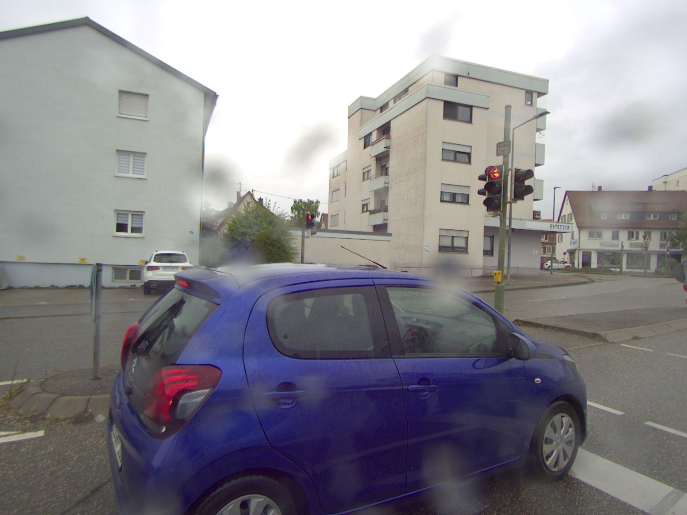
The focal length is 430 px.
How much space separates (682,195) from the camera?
235ft

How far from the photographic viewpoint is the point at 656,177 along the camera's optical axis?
8026 centimetres

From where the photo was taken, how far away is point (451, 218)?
3061 cm

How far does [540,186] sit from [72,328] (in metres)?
34.2

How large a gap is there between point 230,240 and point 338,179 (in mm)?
32634

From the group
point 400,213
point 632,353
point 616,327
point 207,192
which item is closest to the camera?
point 632,353

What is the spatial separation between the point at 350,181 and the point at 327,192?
1132 centimetres

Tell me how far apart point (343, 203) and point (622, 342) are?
35.2 m

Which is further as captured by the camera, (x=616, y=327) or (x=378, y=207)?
(x=378, y=207)

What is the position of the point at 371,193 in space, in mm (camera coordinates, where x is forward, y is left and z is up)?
(36699, -2295, 5248)

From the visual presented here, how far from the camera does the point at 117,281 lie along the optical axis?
751 inches

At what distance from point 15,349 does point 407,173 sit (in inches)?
987

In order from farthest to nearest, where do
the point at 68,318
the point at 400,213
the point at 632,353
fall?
the point at 400,213
the point at 68,318
the point at 632,353

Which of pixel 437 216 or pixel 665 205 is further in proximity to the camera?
pixel 665 205

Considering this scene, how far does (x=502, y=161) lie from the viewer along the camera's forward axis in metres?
8.12

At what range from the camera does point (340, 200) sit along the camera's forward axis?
4822 cm

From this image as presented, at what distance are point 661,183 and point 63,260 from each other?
91303 millimetres

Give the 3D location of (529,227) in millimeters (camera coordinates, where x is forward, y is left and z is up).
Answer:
(35686, -14902, 2295)

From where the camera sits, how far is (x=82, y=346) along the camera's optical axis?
18.3 metres

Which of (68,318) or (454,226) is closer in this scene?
(68,318)

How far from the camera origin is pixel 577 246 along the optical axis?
2773 inches

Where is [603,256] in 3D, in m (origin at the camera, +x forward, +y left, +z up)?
(70.77, -40.97, 0.08)

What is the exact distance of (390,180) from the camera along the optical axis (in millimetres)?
33691
